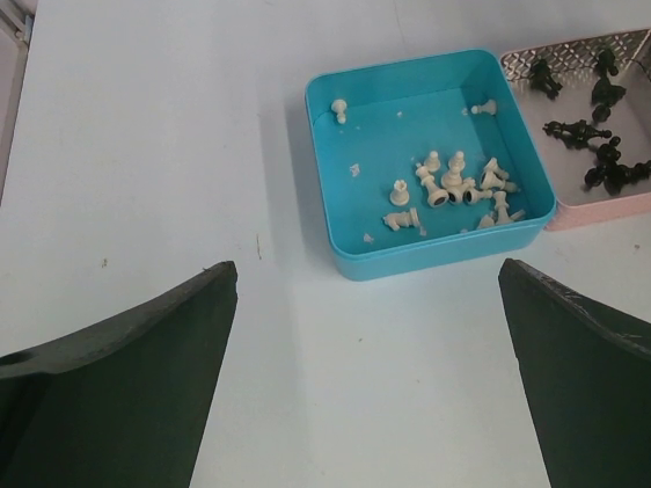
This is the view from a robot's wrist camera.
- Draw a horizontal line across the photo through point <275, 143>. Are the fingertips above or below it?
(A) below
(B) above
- A
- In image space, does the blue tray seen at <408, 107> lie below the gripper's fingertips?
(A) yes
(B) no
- B
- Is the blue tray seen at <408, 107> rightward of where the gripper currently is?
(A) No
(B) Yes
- B
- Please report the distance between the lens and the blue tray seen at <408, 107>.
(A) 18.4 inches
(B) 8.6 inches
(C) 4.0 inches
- A
